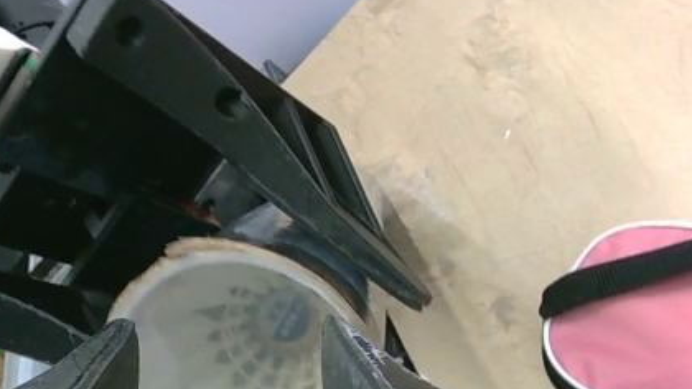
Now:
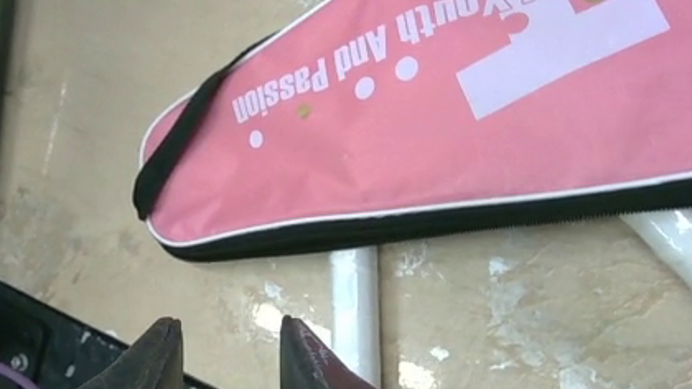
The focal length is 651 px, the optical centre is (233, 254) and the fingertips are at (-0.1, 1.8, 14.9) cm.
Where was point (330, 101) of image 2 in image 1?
out of view
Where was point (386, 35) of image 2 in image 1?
out of view
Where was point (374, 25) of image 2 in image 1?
out of view
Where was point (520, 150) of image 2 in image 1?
out of view
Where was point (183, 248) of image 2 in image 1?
[569, 384]
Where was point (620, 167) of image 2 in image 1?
out of view
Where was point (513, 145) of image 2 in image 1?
out of view
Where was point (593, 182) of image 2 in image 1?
out of view
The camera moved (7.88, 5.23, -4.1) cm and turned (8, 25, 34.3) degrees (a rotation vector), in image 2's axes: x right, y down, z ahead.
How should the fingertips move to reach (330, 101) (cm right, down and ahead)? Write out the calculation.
In image 1: out of view, so can't triangulate
Depth by eye ≈ 34.9 cm
Right of the camera = (x − centre x) × depth ÷ focal length = (330 − 233) × 34.9 ÷ 651 = 5.2 cm
Down from the camera = (y − centre y) × depth ÷ focal length = (101 − 254) × 34.9 ÷ 651 = -8.2 cm
Offset = (right, down, depth) − fingertips = (5.2, -8.2, 34.9) − (-0.1, 1.8, 14.9) = (5.3, -10.0, 20.0) cm
Is that point where the fingertips would close? no
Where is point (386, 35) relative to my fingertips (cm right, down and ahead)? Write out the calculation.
In image 1: out of view, so can't triangulate
Depth by eye ≈ 32.8 cm
Right of the camera = (x − centre x) × depth ÷ focal length = (386 − 233) × 32.8 ÷ 651 = 7.7 cm
Down from the camera = (y − centre y) × depth ÷ focal length = (35 − 254) × 32.8 ÷ 651 = -11.0 cm
Offset = (right, down, depth) − fingertips = (7.7, -11.0, 32.8) − (-0.1, 1.8, 14.9) = (7.8, -12.8, 17.9) cm
Is that point where the fingertips would close? no
